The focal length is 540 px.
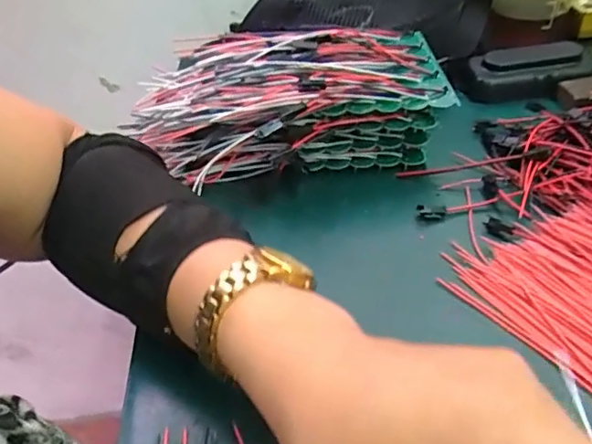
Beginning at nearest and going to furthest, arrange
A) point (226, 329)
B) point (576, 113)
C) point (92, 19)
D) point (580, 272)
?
point (226, 329), point (580, 272), point (576, 113), point (92, 19)

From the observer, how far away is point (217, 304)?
21.5cm

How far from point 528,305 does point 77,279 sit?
247mm

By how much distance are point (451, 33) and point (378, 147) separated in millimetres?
168

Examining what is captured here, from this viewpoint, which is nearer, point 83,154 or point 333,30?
point 83,154

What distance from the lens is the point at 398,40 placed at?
42.2 centimetres

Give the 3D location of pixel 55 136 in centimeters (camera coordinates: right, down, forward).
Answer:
(-13.4, -4.8, 30.4)

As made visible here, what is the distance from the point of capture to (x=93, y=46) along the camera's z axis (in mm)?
602

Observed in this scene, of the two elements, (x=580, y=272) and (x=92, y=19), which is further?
(x=92, y=19)

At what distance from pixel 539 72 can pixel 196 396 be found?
1.226 feet

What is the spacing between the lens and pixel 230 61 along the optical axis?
15.81 inches

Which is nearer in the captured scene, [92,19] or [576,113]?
[576,113]

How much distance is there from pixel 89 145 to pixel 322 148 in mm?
159

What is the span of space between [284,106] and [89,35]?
352 millimetres

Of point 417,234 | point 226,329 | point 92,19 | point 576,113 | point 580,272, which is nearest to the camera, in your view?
point 226,329

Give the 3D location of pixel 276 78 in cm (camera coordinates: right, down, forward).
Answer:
(-1.3, -9.9, 37.4)

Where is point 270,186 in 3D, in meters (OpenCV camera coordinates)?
(-0.018, -0.026, 0.399)

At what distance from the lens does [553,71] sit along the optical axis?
0.448m

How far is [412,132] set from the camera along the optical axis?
1.244 feet

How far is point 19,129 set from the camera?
11.70 inches

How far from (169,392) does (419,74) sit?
0.269m

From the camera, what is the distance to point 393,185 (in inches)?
15.03

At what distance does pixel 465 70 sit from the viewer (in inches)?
18.33
